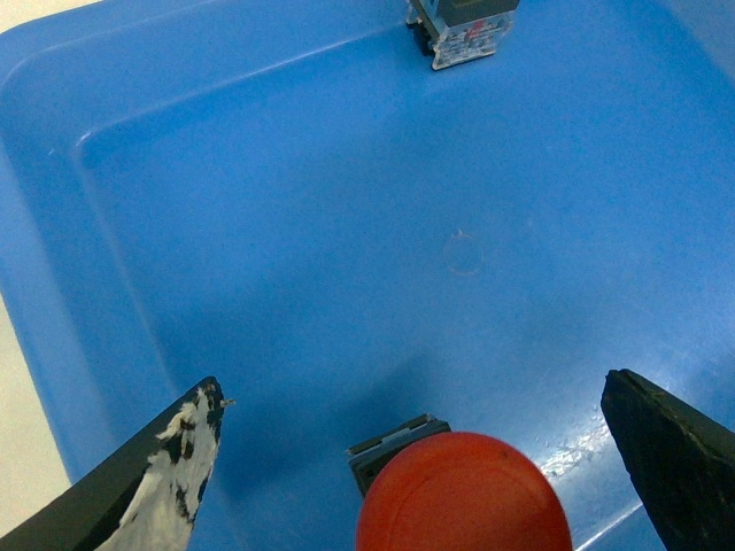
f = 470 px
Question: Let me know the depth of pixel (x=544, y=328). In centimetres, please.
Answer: Around 16.6cm.

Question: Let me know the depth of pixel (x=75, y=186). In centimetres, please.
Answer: Around 15.7cm.

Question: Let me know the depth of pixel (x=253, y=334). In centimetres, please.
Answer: Around 15.2cm.

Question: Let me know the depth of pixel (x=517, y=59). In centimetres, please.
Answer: Around 20.0cm.

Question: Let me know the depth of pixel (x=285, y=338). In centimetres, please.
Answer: Around 15.3cm.

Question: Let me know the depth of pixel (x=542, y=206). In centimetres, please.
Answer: Around 18.1cm.

